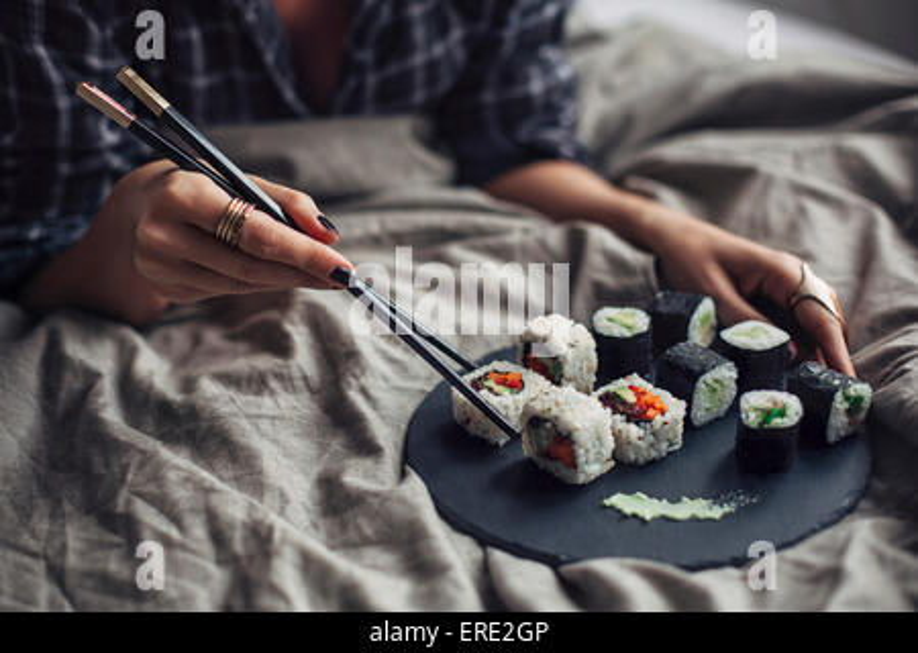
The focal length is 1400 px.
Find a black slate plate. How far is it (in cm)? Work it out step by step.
Location: (610, 533)
Opposite edges: (427, 484), (855, 505)
Span in pixels = √((855 - 427)² + (505 - 484)²) = 429 px
Physical span ≈ 16.8 cm
Depth = focal length · physical span / span in pixels = 1400 · 16.8 / 429 = 54.8 cm
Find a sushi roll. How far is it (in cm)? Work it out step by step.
Location: (568, 435)
Opposite edges: (535, 396), (602, 472)
Span in pixels = √((602 - 535)² + (472 - 396)²) = 101 px
Physical span ≈ 4.0 cm
Depth = focal length · physical span / span in pixels = 1400 · 4.0 / 101 = 55.4 cm
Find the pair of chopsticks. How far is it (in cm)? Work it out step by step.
Location: (272, 209)
Opposite edges: (84, 82), (517, 433)
Span in pixels = √((517 - 84)² + (433 - 82)²) = 557 px
Physical span ≈ 22.4 cm
Depth = focal length · physical span / span in pixels = 1400 · 22.4 / 557 = 56.3 cm
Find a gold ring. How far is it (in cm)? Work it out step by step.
Location: (814, 294)
Opposite edges: (800, 280), (843, 317)
Span in pixels = √((843 - 800)² + (317 - 280)²) = 57 px
Physical span ≈ 2.5 cm
Depth = focal length · physical span / span in pixels = 1400 · 2.5 / 57 = 61.4 cm
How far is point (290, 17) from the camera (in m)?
0.739
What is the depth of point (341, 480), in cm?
55.7
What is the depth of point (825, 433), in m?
0.569
